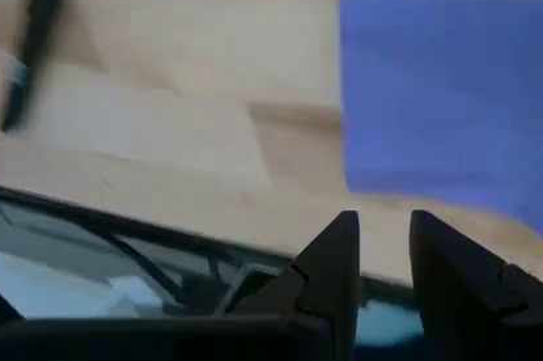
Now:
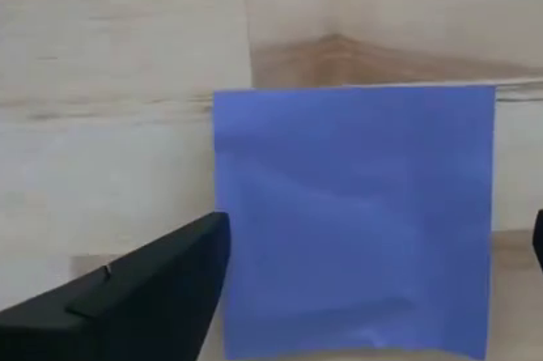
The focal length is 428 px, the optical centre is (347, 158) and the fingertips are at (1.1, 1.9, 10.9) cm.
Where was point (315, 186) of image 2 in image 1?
[421, 74]
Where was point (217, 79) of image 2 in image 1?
out of view
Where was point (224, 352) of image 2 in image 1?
[346, 185]
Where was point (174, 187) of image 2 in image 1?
[313, 59]
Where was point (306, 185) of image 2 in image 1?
[414, 72]
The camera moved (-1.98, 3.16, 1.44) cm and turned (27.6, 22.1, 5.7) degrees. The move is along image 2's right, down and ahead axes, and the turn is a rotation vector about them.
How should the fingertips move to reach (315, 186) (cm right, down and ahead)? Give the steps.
Same point in image 1: (421, 74)
Lens distortion: small
Without the rotation = (421, 74) rotated by (-27.6, -22.1, -5.7) degrees = (252, 289)
Parallax in y = 289 - 186 = 103 px
Pixels from centre = 289 - 158 = 131 px
Depth = (focal length × move down - pixels from centre × move ahead) / parallax = (428 × 3.16 - 131 × 1.44) / 103 = (1352.48 - 188.64) / 103 = 1163.84 / 103 = 11.3 cm
Right of the camera = (x - centre x) × depth / focal length = (315 - 347) × 11.3 / 428 = -0.8 cm
Down from the camera = (y - centre y) × depth / focal length = (186 - 158) × 11.3 / 428 = 0.7 cm
From the fingertips = (right, down, depth) - fingertips = (-0.8, 0.7, 11.3) - (1.1, 1.9, 10.9) = (-1.9, -1.2, 0.4) cm
Between the fingers? maybe
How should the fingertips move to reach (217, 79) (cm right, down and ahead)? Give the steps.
Same point in image 1: out of view, so can't triangulate
Depth ≈ 11.3 cm
Right of the camera = (x - centre x) × depth / focal length = (217 - 347) × 11.3 / 428 = -3.4 cm
Down from the camera = (y - centre y) × depth / focal length = (79 - 158) × 11.3 / 428 = -2.1 cm
From the fingertips = (right, down, depth) - fingertips = (-3.4, -2.1, 11.3) - (1.1, 1.9, 10.9) = (-4.5, -4.0, 0.4) cm
Between the fingers? no
